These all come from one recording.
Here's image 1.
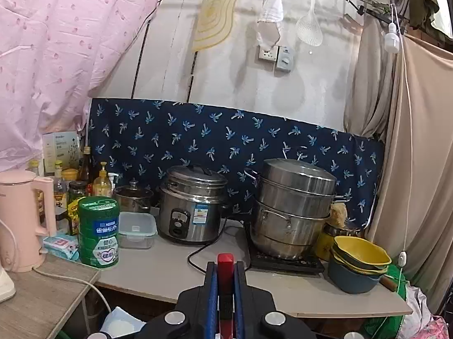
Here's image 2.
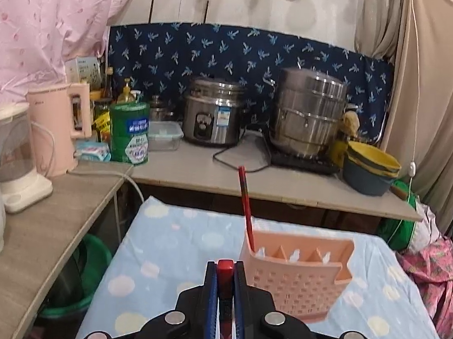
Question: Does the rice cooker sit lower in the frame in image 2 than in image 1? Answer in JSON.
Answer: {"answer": "no"}

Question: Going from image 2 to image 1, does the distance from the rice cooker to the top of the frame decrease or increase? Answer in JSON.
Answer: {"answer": "increase"}

